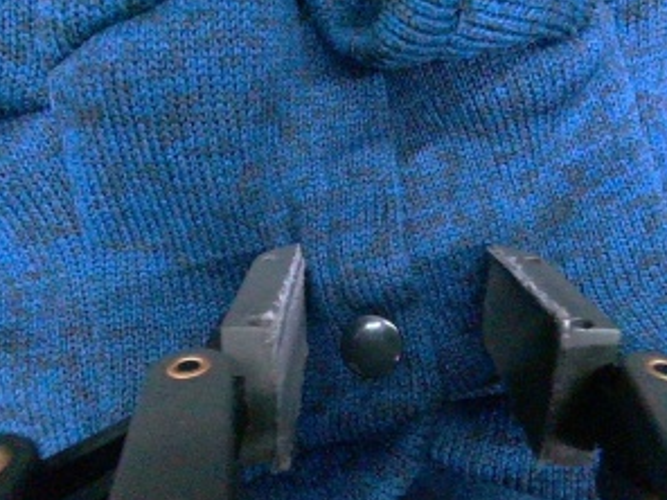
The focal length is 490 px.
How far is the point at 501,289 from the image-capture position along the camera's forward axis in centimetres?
8.4

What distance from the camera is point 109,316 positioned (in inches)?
4.17

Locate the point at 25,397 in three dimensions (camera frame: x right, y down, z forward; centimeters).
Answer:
(-5.7, 2.7, 9.2)

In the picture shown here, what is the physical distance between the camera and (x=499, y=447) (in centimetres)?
9.0

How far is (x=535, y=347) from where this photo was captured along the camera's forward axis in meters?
0.074

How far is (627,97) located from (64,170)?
0.397 ft

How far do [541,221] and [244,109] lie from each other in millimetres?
63

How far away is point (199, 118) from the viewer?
96 millimetres

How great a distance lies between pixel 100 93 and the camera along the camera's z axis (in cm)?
9.2

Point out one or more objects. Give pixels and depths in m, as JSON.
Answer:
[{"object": "dark snap button", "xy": [372, 347], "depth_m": 0.092}, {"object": "blue knit garment", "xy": [217, 154], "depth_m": 0.099}]

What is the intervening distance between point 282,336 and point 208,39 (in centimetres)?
6.0

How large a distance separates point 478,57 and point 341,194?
0.040m

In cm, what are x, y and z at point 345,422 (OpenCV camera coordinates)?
(0.2, 3.3, 9.4)

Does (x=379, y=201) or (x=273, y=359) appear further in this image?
(x=379, y=201)

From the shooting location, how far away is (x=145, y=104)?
9.3cm

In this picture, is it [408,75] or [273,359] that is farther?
[408,75]

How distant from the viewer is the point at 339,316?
93mm
